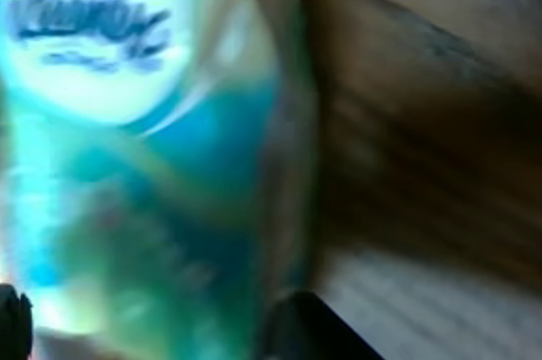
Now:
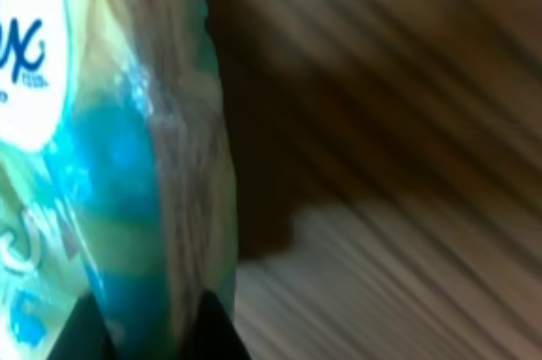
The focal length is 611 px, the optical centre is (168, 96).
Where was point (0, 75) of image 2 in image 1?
moved
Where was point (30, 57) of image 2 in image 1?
moved
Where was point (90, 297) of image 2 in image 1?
on the gripper
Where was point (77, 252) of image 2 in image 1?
moved
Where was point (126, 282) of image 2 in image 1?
moved
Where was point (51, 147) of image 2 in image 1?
moved
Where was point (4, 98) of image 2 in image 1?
moved
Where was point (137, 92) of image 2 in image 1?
moved
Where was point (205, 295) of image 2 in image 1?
on the gripper
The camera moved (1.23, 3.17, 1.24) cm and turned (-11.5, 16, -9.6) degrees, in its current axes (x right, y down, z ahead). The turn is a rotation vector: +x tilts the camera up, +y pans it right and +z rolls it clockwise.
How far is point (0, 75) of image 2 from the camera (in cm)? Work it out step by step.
Same point in image 1: it moved, so can't triangulate
Depth by eye ≈ 7.3 cm
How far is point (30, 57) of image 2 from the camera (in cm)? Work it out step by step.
Same point in image 1: it moved, so can't triangulate
Depth by eye ≈ 7.0 cm
